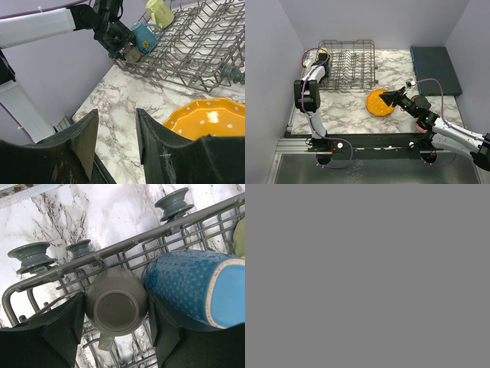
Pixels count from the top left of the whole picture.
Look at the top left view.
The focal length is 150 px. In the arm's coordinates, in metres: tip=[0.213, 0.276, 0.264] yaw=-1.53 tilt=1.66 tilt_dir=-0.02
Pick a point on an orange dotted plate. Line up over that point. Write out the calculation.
Orange dotted plate: at (206, 118)
Spot straight below the gripper: (194, 177)
Gap right in the image ~ 0.068 m
Gap up in the image ~ 0.081 m
Image right, in the arm's axes = (cos(yaw), sin(yaw)) = (cos(-1.53), sin(-1.53)) = (0.041, -0.999)
Image up, in the arm's axes = (-sin(yaw), cos(yaw)) = (0.999, 0.041)
Move = gap right * image right + gap up * image up = 0.068 * (0.041, -0.999) + 0.081 * (0.999, 0.041) = (0.084, -0.065) m
New position = tip + move = (0.213, 0.276) + (0.084, -0.065) = (0.297, 0.211) m
Distance to move = sqrt(0.084**2 + (-0.065)**2) = 0.106 m
Already lined up (within 0.02 m)? 0.106 >= 0.02, so no
